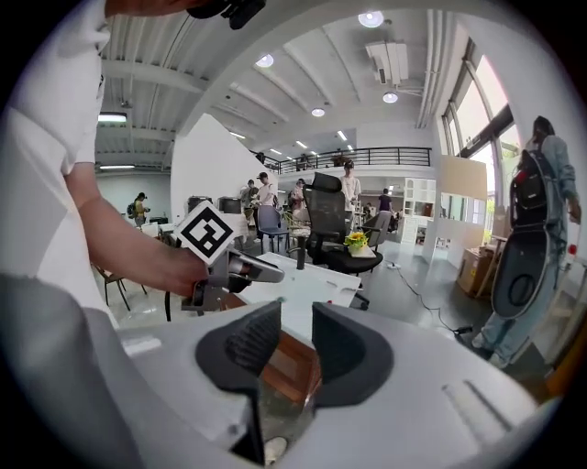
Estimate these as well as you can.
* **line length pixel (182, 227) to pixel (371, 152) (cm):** 708
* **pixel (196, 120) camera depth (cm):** 173
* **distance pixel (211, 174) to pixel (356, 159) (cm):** 595
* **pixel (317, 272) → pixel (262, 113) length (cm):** 796
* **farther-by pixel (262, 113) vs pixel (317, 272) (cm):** 472
